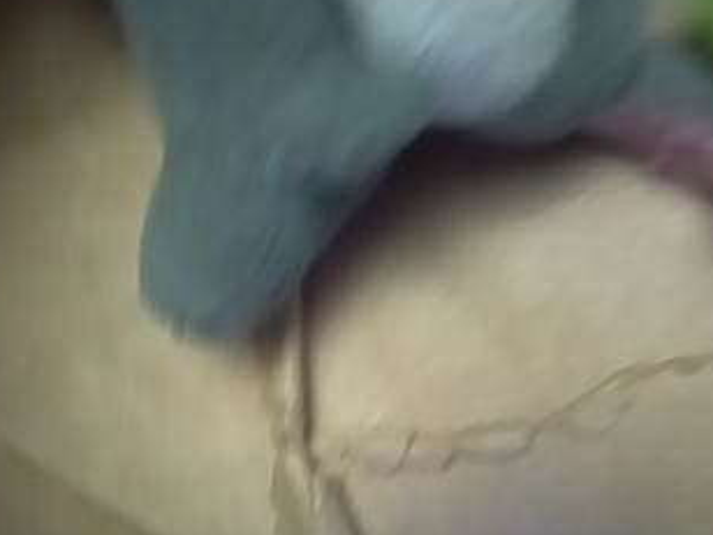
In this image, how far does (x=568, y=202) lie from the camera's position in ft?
0.324

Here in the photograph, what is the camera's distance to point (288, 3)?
0.082m

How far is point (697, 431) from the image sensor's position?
0.091 meters

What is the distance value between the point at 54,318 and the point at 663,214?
0.085 meters

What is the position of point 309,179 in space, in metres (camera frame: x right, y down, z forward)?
(-0.005, -0.009, 0.083)

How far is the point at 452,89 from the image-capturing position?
0.257ft

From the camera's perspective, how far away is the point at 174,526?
0.102m

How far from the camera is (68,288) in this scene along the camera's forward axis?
112 mm

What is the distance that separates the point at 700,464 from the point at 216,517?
6.3 centimetres

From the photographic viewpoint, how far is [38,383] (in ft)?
0.362

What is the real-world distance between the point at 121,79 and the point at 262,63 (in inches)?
1.60

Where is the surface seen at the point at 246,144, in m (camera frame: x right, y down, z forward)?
(-0.012, -0.013, 0.084)

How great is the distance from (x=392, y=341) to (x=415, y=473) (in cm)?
1.8

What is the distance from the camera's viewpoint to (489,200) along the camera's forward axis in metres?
0.101

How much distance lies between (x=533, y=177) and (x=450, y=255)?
0.015 meters

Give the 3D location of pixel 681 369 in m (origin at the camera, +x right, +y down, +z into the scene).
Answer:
(0.040, 0.012, 0.092)

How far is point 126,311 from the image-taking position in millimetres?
109

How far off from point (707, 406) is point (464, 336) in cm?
3.1
